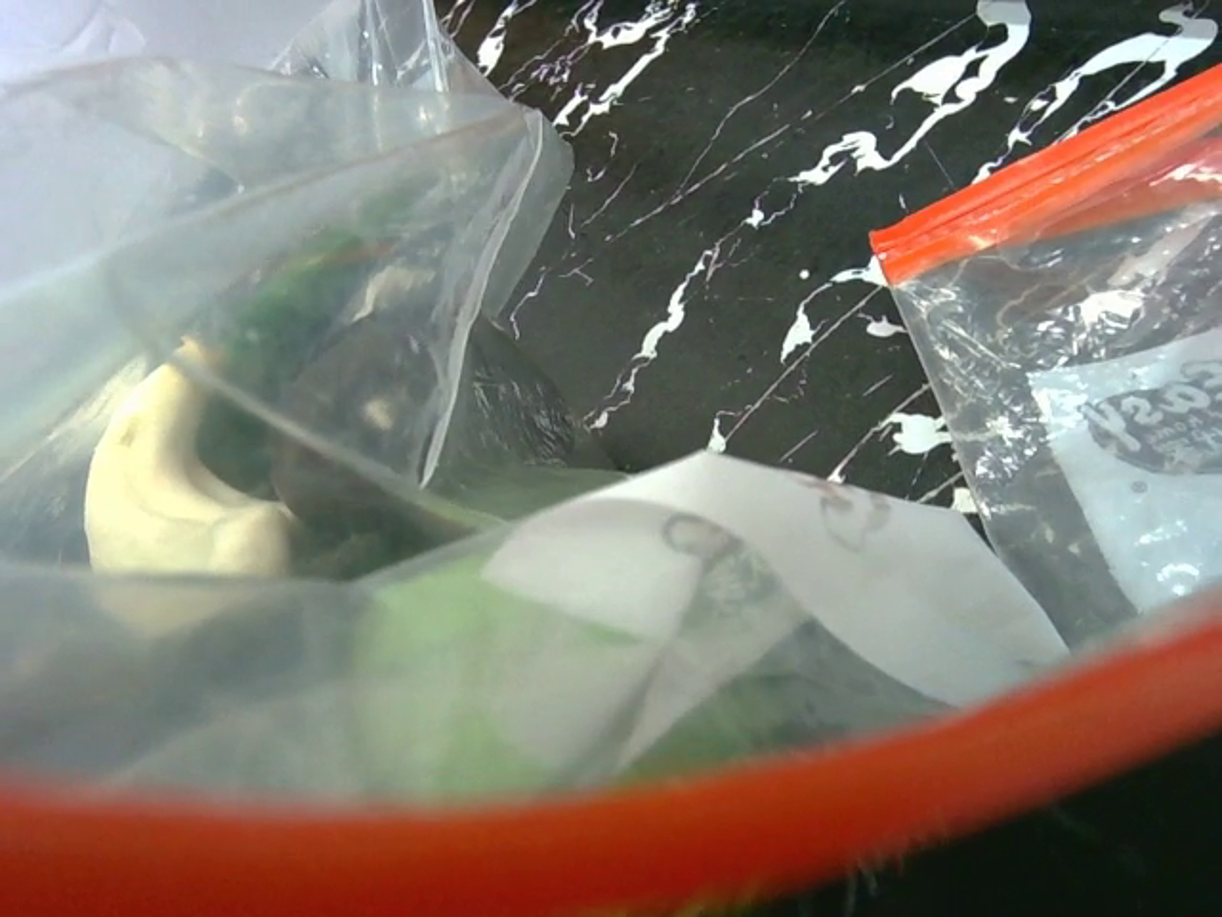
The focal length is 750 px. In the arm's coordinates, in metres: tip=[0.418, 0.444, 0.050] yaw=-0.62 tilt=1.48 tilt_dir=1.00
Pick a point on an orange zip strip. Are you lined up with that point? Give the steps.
Orange zip strip: pixel (1114, 161)
Going straight down, the gripper lands at: (634, 600)
Offset right in the image ≈ 0.111 m
Offset up in the image ≈ 0.045 m
Image right, in the arm's axes = (cos(yaw), sin(yaw)) = (cos(-0.62), sin(-0.62)) = (0.814, -0.581)
Image up, in the arm's axes = (-sin(yaw), cos(yaw)) = (0.581, 0.814)
Move = offset right * image right + offset up * image up = 0.111 * (0.814, -0.581) + 0.045 * (0.581, 0.814) = (0.116, -0.028) m
New position = tip + move = (0.418, 0.444) + (0.116, -0.028) = (0.534, 0.416) m
Distance to move = sqrt(0.116^2 + (-0.028)^2) = 0.119 m
Lined up (within 0.02 m)? 0.119 >= 0.02, so no
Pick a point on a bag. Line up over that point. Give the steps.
Bag: pixel (1058, 287)
Going straight down, the gripper lands at: (634, 600)
Offset right in the image ≈ 0.099 m
Offset up in the image ≈ 0.039 m
Image right, in the arm's axes = (cos(yaw), sin(yaw)) = (cos(-0.62), sin(-0.62)) = (0.814, -0.581)
Image up, in the arm's axes = (-sin(yaw), cos(yaw)) = (0.581, 0.814)
Move = offset right * image right + offset up * image up = 0.099 * (0.814, -0.581) + 0.039 * (0.581, 0.814) = (0.103, -0.026) m
New position = tip + move = (0.418, 0.444) + (0.103, -0.026) = (0.521, 0.418) m
Distance to move = sqrt(0.103^2 + (-0.026)^2) = 0.106 m
Already lined up (within 0.02 m)? 0.106 >= 0.02, so no
